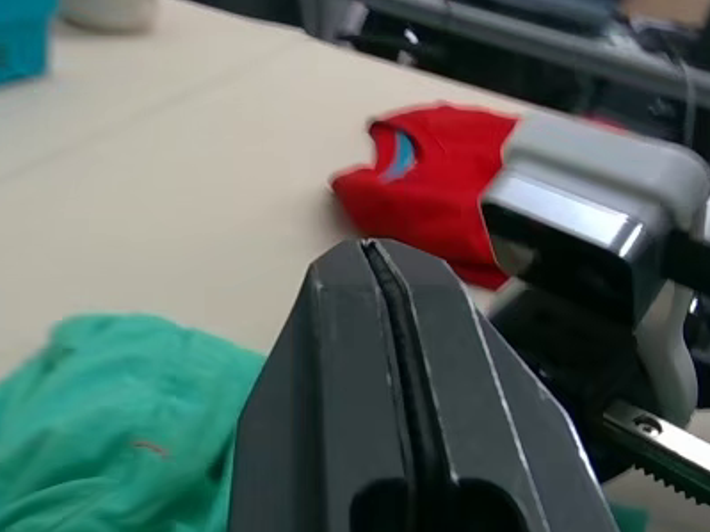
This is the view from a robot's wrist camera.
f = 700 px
From the camera, how far is the spot at pixel (100,367)?

About 0.22 m from the camera.

How far from the camera would you say the spot at pixel (390,198) is?

That's 0.41 m.

Please tell me the depth of the spot at pixel (80,157) as seen from the camera.

Approximately 0.43 m.

Now find how far the spot at pixel (80,157) is from the spot at pixel (390,198).

About 0.20 m.

hey which is further back, the spot at pixel (196,516) or the spot at pixel (355,372)

the spot at pixel (196,516)

